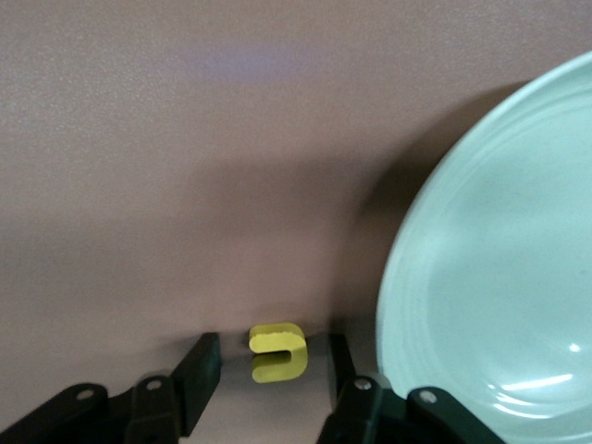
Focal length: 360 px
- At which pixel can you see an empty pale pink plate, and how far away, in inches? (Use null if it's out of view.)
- null
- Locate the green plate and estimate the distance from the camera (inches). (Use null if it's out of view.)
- x=499, y=277, 6 in
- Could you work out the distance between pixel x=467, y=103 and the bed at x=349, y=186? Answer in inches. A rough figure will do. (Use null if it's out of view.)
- null
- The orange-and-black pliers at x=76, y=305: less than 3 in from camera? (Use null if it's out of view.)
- null
